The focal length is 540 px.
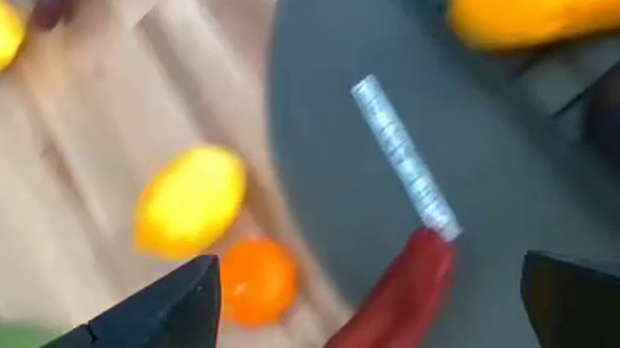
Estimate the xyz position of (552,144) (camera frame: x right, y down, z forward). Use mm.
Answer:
(119, -15, 261)

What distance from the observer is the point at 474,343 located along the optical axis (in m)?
0.256

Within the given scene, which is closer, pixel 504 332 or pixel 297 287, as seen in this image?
pixel 504 332

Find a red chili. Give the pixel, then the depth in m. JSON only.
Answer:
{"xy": [362, 340], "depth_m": 0.245}

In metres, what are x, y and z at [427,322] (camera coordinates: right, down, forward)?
(0.053, 0.067, 0.240)

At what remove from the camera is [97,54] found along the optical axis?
0.366 metres

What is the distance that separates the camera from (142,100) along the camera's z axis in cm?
34.7

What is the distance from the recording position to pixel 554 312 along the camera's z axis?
9.1 centimetres

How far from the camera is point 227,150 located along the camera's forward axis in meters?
0.320

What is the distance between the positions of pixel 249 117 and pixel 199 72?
4.7 cm

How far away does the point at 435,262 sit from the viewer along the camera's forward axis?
239 mm

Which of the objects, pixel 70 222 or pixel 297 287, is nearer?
pixel 297 287

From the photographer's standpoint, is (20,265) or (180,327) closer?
(180,327)

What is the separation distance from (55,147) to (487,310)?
28.9 cm

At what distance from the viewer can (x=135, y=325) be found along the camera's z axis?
0.073 meters

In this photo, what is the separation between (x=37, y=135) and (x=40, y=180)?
0.032m

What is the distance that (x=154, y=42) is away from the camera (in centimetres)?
35.2

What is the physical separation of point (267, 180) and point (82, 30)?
0.179 meters
